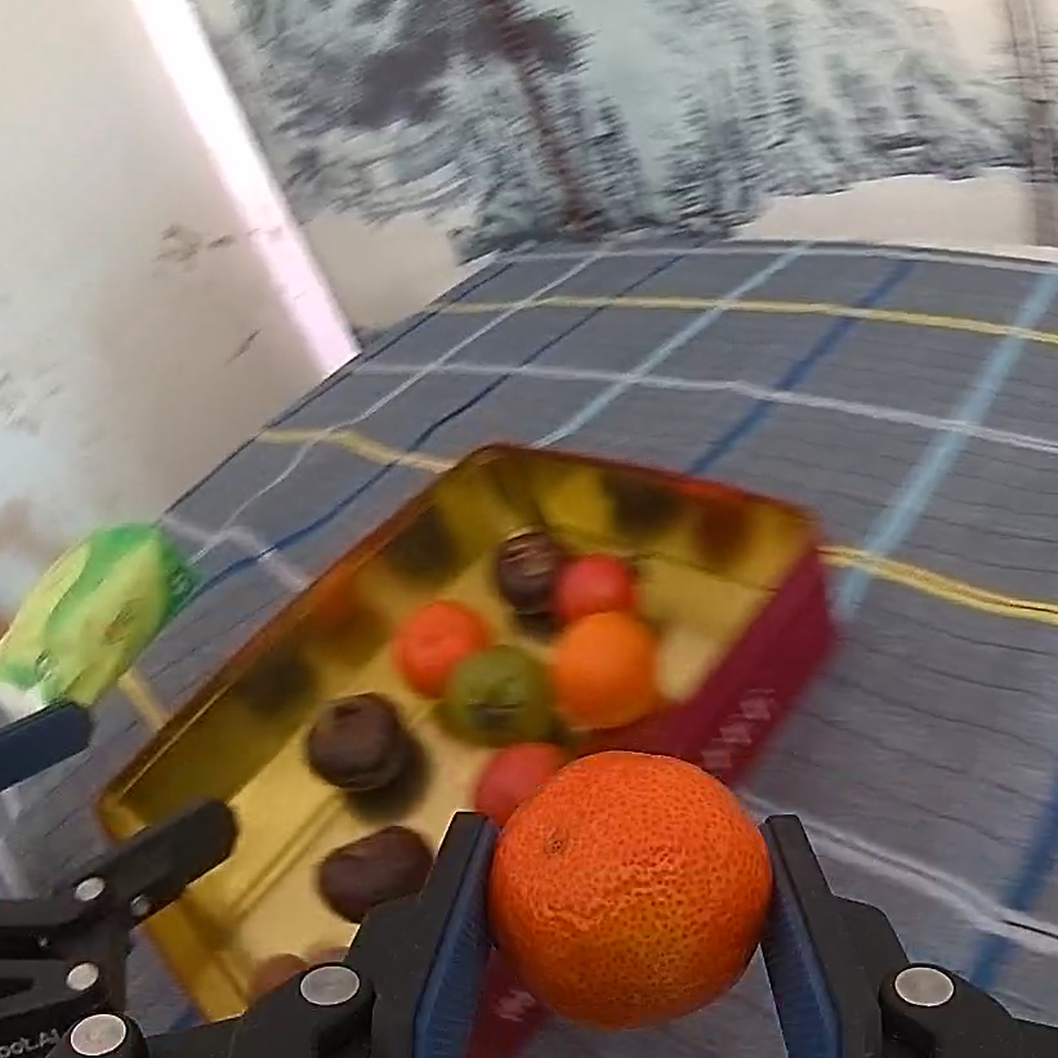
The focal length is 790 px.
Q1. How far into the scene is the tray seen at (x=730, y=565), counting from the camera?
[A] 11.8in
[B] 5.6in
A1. A

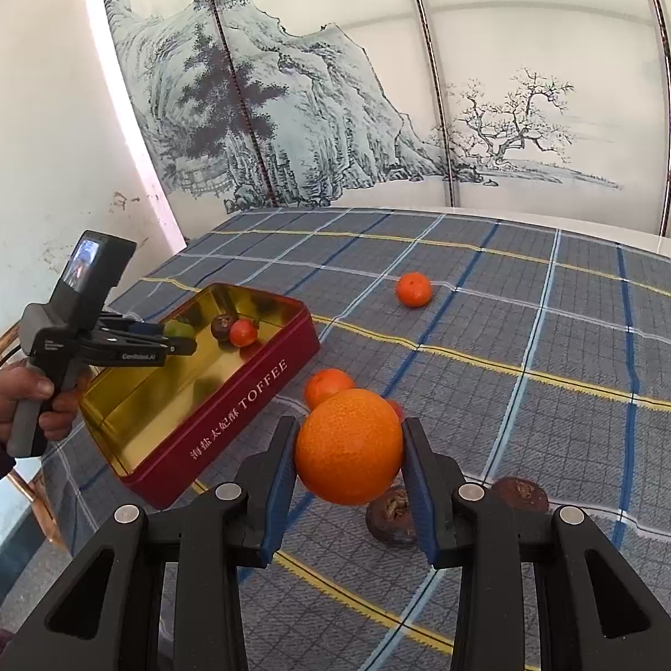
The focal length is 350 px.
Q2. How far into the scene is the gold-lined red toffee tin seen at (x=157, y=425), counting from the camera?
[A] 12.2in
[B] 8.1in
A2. A

